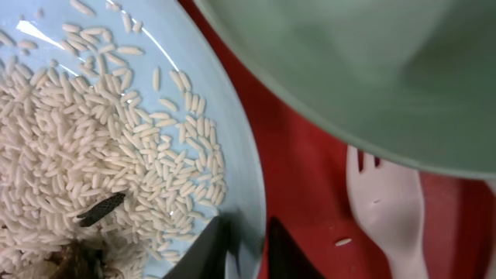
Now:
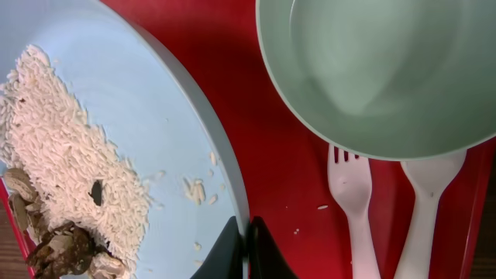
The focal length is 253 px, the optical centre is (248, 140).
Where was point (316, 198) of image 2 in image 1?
[333, 230]
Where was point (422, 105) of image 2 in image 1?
out of view
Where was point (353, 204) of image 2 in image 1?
[395, 237]
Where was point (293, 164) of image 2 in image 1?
[289, 183]
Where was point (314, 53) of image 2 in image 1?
out of view
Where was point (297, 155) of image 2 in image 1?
[294, 167]
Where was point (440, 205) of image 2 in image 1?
out of view
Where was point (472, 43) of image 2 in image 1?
out of view
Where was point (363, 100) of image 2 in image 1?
[399, 59]
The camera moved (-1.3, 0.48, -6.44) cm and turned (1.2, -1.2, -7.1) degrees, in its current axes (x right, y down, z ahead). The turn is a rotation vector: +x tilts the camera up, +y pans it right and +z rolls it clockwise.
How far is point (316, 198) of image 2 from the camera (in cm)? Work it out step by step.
In image 1: (333, 230)
Lens distortion: small
Without the rotation = (333, 230) rotated by (-1.2, 1.2, 7.1) degrees = (327, 247)
Parallax in y = 247 − 198 = 49 px
Pixels from centre = 247 − 140 = 107 px
Depth = (focal length × move down − pixels from centre × move ahead) / parallax = (253 × 0.48 − 107 × (-6.44)) / 49 = (121.44 − (-689.08)) / 49 = 810.52 / 49 = 16.5 cm
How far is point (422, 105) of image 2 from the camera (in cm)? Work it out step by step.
In image 1: out of view, so can't triangulate
Estimated depth ≈ 13.2 cm
